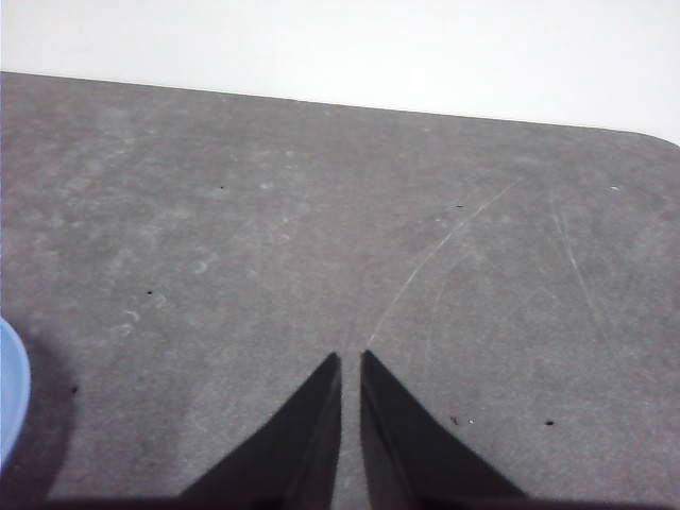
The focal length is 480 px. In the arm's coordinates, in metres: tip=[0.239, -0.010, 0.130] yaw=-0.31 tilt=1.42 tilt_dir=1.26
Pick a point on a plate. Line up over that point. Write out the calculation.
Plate: pixel (9, 394)
Spot straight below the gripper: below the picture
Error right in the picture: about -0.154 m
Error up in the picture: about 0.069 m
Picture right, in the arm's axes = (cos(yaw), sin(yaw)) = (cos(-0.31), sin(-0.31)) = (0.952, -0.305)
Picture up, in the arm's axes = (-sin(yaw), cos(yaw)) = (0.305, 0.952)
Move = error right * picture right + error up * picture up = -0.154 * (0.952, -0.305) + 0.069 * (0.305, 0.952) = (-0.126, 0.113) m
Target = tip + move = (0.239, -0.010) + (-0.126, 0.113) = (0.113, 0.103) m
Length of the move = sqrt((-0.126)^2 + 0.113^2) = 0.169 m
Lined up to begin with (within 0.02 m)? 0.169 >= 0.02, so no
